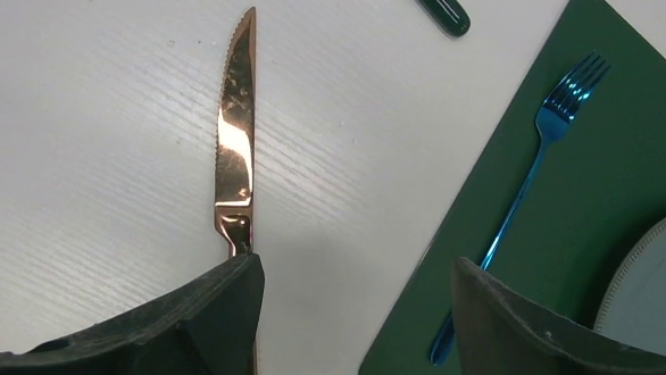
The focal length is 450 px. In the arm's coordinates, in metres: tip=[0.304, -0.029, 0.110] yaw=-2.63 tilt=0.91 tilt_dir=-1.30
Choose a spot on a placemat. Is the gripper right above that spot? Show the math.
Placemat: pixel (640, 153)
Spot straight below the gripper: (308, 240)
Gap right in the picture: about 0.232 m
Gap up in the picture: about 0.057 m
Picture right, in the arm's axes = (cos(yaw), sin(yaw)) = (cos(-2.63), sin(-2.63)) = (-0.872, -0.490)
Picture up, in the arm's axes = (-sin(yaw), cos(yaw)) = (0.490, -0.872)
Move = gap right * picture right + gap up * picture up = 0.232 * (-0.872, -0.490) + 0.057 * (0.490, -0.872) = (-0.174, -0.163) m
Goal = tip + move = (0.304, -0.029) + (-0.174, -0.163) = (0.130, -0.192) m
Distance to move = sqrt((-0.174)^2 + (-0.163)^2) = 0.238 m
Lined up (within 0.02 m)? 0.238 >= 0.02, so no
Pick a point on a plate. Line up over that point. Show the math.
Plate: pixel (665, 301)
Spot straight below the gripper: (308, 240)
Gap right in the picture: about 0.250 m
Gap up in the picture: about -0.046 m
Picture right, in the arm's axes = (cos(yaw), sin(yaw)) = (cos(-2.63), sin(-2.63)) = (-0.872, -0.490)
Picture up, in the arm's axes = (-sin(yaw), cos(yaw)) = (0.490, -0.872)
Move = gap right * picture right + gap up * picture up = 0.250 * (-0.872, -0.490) + (-0.046) * (0.490, -0.872) = (-0.241, -0.082) m
Goal = tip + move = (0.304, -0.029) + (-0.241, -0.082) = (0.063, -0.111) m
Distance to move = sqrt((-0.241)^2 + (-0.082)^2) = 0.255 m
Lined up already (within 0.02 m)? 0.255 >= 0.02, so no
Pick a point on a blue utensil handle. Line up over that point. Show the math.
Blue utensil handle: pixel (440, 349)
Spot straight below the gripper: (308, 240)
Gap right in the picture: about 0.081 m
Gap up in the picture: about -0.068 m
Picture right, in the arm's axes = (cos(yaw), sin(yaw)) = (cos(-2.63), sin(-2.63)) = (-0.872, -0.490)
Picture up, in the arm's axes = (-sin(yaw), cos(yaw)) = (0.490, -0.872)
Move = gap right * picture right + gap up * picture up = 0.081 * (-0.872, -0.490) + (-0.068) * (0.490, -0.872) = (-0.104, 0.020) m
Goal = tip + move = (0.304, -0.029) + (-0.104, 0.020) = (0.200, -0.009) m
Distance to move = sqrt((-0.104)^2 + 0.020^2) = 0.106 m
Lined up already (within 0.02 m)? 0.106 >= 0.02, so no
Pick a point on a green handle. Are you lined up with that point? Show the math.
Green handle: pixel (443, 6)
Spot straight below the gripper: (308, 240)
Gap right in the picture: about 0.076 m
Gap up in the picture: about 0.136 m
Picture right, in the arm's axes = (cos(yaw), sin(yaw)) = (cos(-2.63), sin(-2.63)) = (-0.872, -0.490)
Picture up, in the arm's axes = (-sin(yaw), cos(yaw)) = (0.490, -0.872)
Move = gap right * picture right + gap up * picture up = 0.076 * (-0.872, -0.490) + 0.136 * (0.490, -0.872) = (0.000, -0.156) m
Goal = tip + move = (0.304, -0.029) + (0.000, -0.156) = (0.304, -0.185) m
Distance to move = sqrt(0.000^2 + (-0.156)^2) = 0.156 m
Lined up (within 0.02 m)? 0.156 >= 0.02, so no
